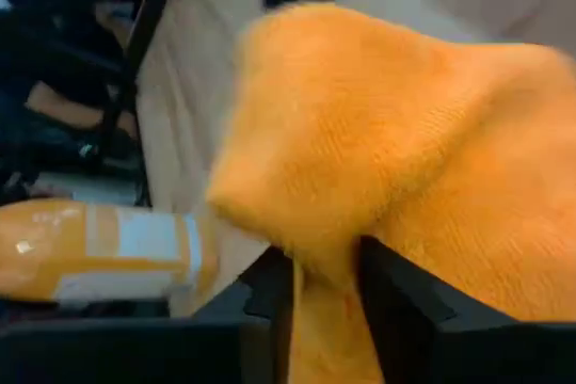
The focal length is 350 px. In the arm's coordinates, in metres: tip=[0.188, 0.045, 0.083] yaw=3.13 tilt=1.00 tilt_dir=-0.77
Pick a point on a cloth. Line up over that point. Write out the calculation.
Cloth: pixel (326, 266)
Spot straight below the gripper: (335, 250)
Error right in the image ≈ 0.008 m, ignoring height (the point only appears left of the landing spot because of the viewpoint)
Error up in the image ≈ -0.005 m
Image right, in the arm's axes = (cos(yaw), sin(yaw)) = (cos(3.13), sin(3.13)) = (-1.000, 0.012)
Image up, in the arm's axes = (-sin(yaw), cos(yaw)) = (-0.012, -1.000)
Move = error right × image right + error up × image up = 0.008 × (-1.000, 0.012) + (-0.005) × (-0.012, -1.000) = (-0.008, 0.005) m
New position = tip + move = (0.188, 0.045) + (-0.008, 0.005) = (0.180, 0.050) m
Length of the move = √((-0.008)² + 0.005²) = 0.009 m
Already lined up (within 0.02 m)? 0.009 < 0.02, so yes
